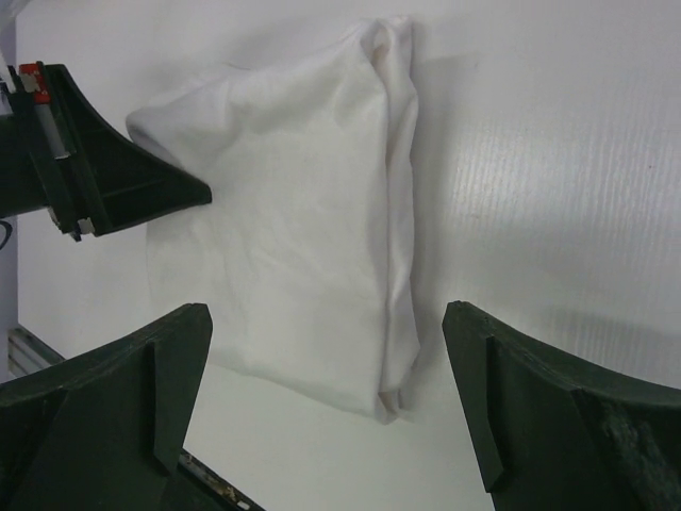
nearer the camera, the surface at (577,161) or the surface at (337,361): surface at (577,161)
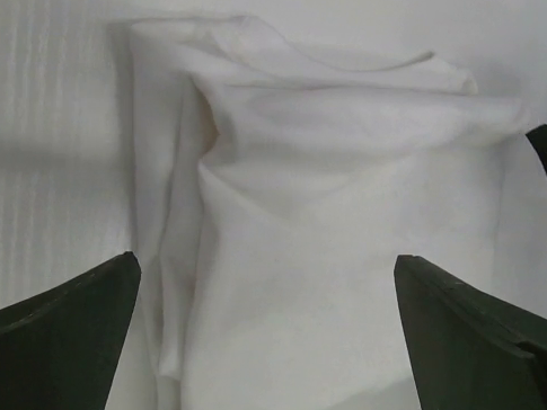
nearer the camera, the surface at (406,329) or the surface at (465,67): surface at (406,329)
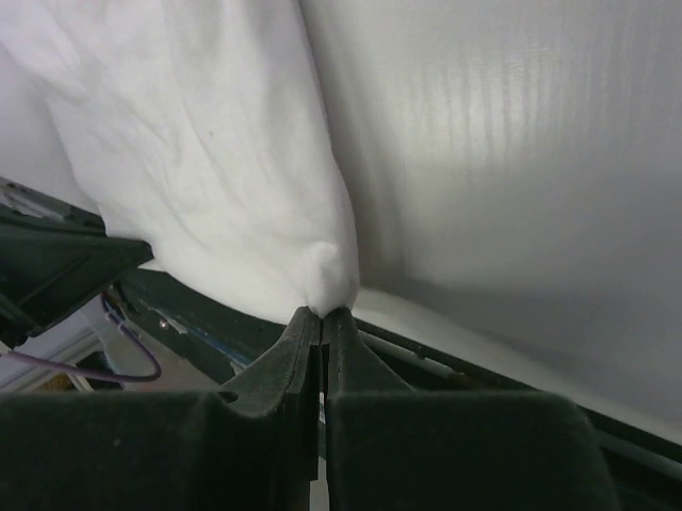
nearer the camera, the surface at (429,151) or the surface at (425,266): surface at (429,151)
